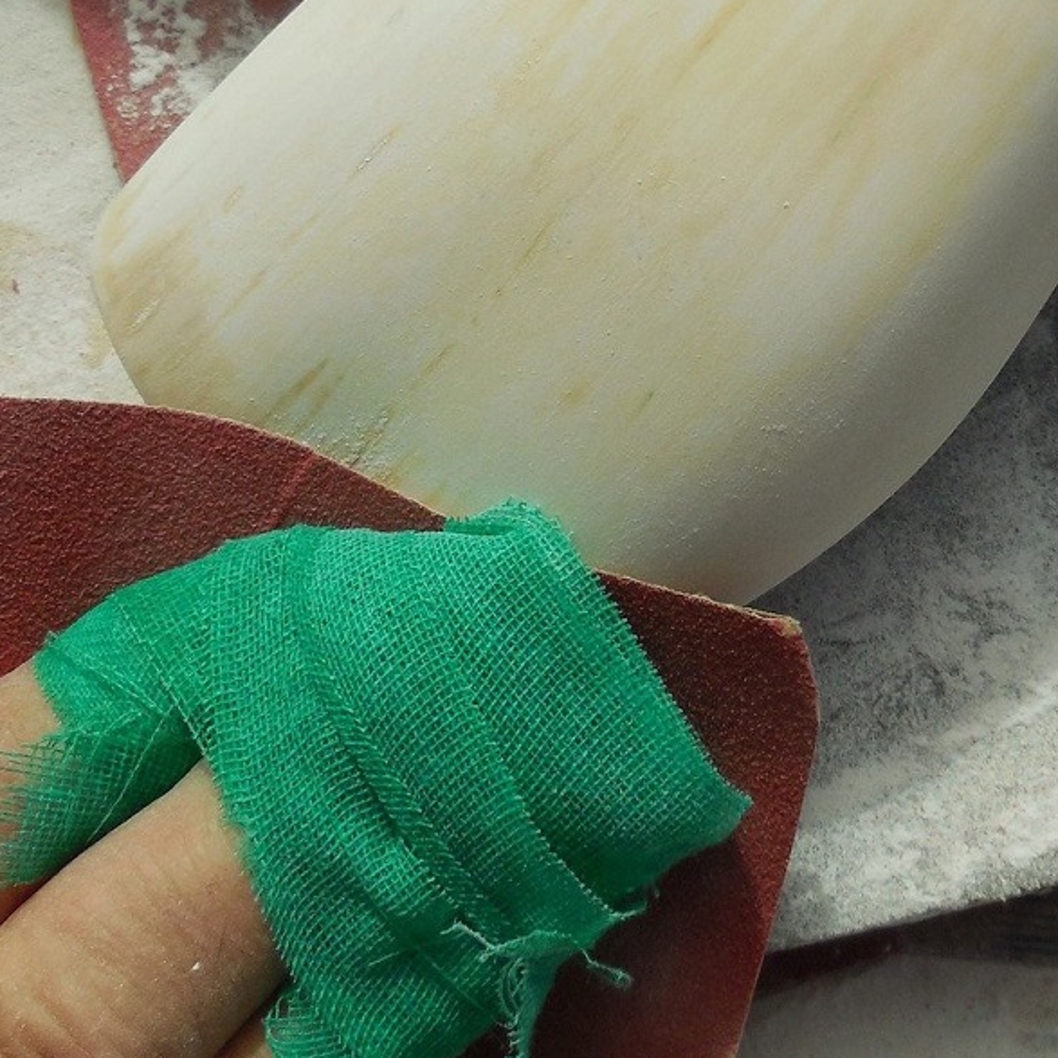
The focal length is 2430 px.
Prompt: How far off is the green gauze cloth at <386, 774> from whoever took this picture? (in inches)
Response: approximately 10.5 inches

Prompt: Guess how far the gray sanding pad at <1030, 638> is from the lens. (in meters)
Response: approximately 0.350 meters

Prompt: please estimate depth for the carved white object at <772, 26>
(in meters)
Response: approximately 0.296 meters

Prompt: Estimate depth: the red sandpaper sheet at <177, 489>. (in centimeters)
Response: approximately 29.3 centimeters

